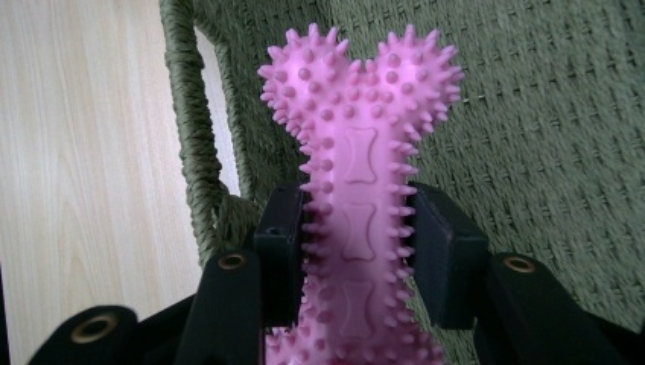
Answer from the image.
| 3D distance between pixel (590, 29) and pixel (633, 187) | 9.8 cm |
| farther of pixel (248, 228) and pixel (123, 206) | pixel (123, 206) |
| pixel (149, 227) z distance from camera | 24.6 cm |
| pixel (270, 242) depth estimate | 6.7 cm |
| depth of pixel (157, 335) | 6.0 cm |
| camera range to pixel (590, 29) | 20.1 cm |
